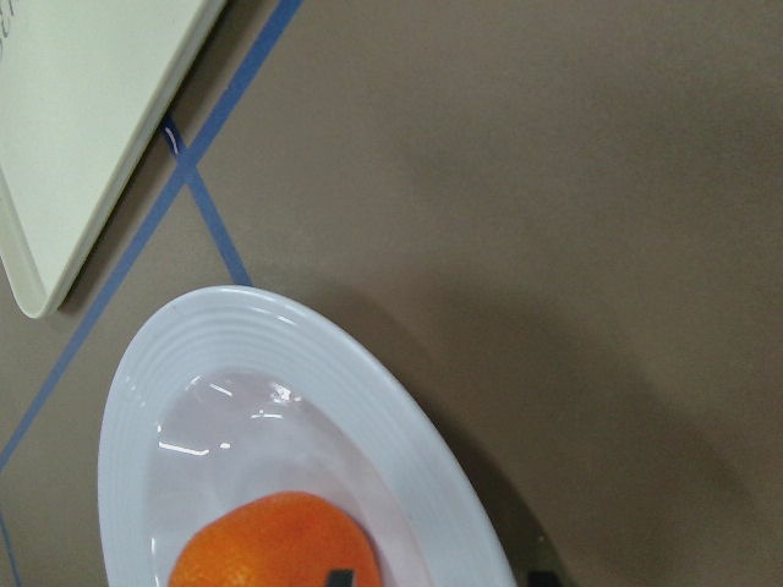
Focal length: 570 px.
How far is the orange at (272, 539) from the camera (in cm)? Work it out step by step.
True size ≈ 5.5 cm
Opposite edges: (191, 539), (367, 539)
Size in the image = 367 - 191 = 176 px
Depth = focal length × true size / size in the image = 570 × 5.5 / 176 = 17.8 cm
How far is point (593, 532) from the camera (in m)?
0.154
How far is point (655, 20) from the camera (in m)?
0.135
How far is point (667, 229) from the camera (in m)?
0.137
